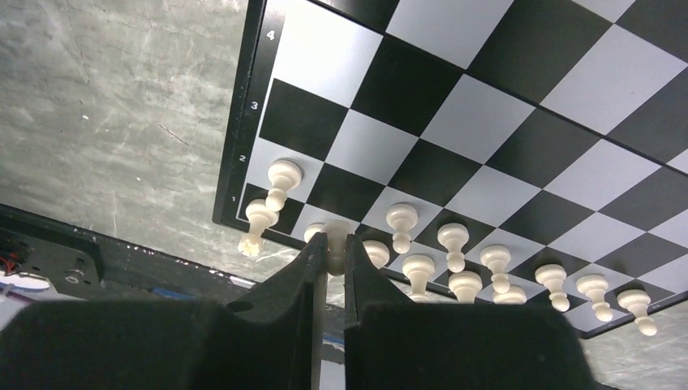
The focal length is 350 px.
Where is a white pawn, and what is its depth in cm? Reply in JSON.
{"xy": [452, 233], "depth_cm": 18.0}
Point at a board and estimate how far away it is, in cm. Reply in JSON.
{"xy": [486, 111], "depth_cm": 13.5}
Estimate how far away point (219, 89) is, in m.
0.161
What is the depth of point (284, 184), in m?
0.164
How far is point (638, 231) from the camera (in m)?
0.172
